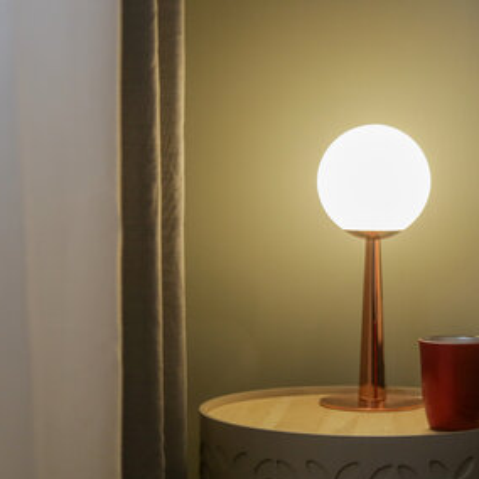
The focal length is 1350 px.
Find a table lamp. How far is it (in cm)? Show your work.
Position in the image: (375, 213)
Edges: (371, 409), (375, 125)
Span in the image = √((375 - 371)² + (409 - 125)²) = 284 px
Actual span ≈ 31.1 cm
Distance = focal length · actual span / span in the image = 1350 · 31.1 / 284 = 147.8 cm
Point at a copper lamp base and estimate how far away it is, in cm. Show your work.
Position in the image: (373, 346)
Edges: (371, 231), (373, 412)
Span in the image = √((373 - 371)² + (412 - 231)²) = 181 px
Actual span ≈ 20.4 cm
Distance = focal length · actual span / span in the image = 1350 · 20.4 / 181 = 152.2 cm
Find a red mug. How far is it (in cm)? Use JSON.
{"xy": [462, 378], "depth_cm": 135.6}
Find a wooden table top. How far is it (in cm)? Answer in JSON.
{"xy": [333, 420], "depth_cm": 143.6}
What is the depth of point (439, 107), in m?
1.687
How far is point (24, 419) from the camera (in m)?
0.986
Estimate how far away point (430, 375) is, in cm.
137.4
